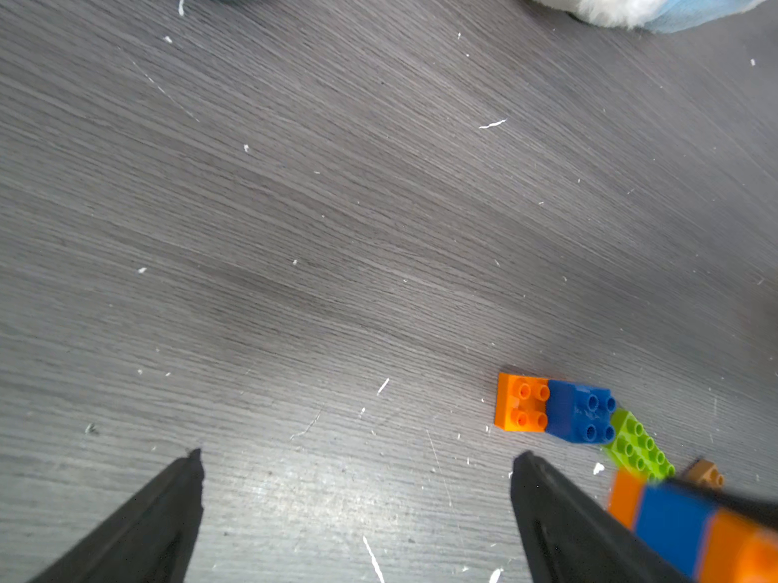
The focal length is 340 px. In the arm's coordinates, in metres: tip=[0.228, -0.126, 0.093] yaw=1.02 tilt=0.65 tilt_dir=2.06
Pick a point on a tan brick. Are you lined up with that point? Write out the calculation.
Tan brick: at (707, 472)
Spot straight below the gripper: (292, 409)
Offset right in the picture ≈ 0.343 m
Offset up in the picture ≈ -0.077 m
Picture right, in the arm's axes = (cos(yaw), sin(yaw)) = (cos(1.02), sin(1.02)) = (0.523, 0.852)
Picture up, in the arm's axes = (-sin(yaw), cos(yaw)) = (-0.852, 0.523)
Move = offset right · picture right + offset up · picture up = 0.343 · (0.523, 0.852) + (-0.077) · (-0.852, 0.523) = (0.245, 0.252) m
New position = tip + move = (0.228, -0.126) + (0.245, 0.252) = (0.473, 0.126) m
Distance to move = √(0.245² + 0.252²) = 0.351 m
Lined up (within 0.02 m)? 0.351 ≥ 0.02, so no
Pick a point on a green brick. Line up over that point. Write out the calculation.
Green brick: at (640, 449)
Spot straight below the gripper: (292, 409)
Offset right in the picture ≈ 0.253 m
Offset up in the picture ≈ -0.047 m
Picture right, in the arm's axes = (cos(yaw), sin(yaw)) = (cos(1.02), sin(1.02)) = (0.523, 0.852)
Picture up, in the arm's axes = (-sin(yaw), cos(yaw)) = (-0.852, 0.523)
Move = offset right · picture right + offset up · picture up = 0.253 · (0.523, 0.852) + (-0.047) · (-0.852, 0.523) = (0.172, 0.191) m
New position = tip + move = (0.228, -0.126) + (0.172, 0.191) = (0.400, 0.065) m
Distance to move = √(0.172² + 0.191²) = 0.257 m
Lined up before moving (within 0.02 m)? 0.257 ≥ 0.02, so no
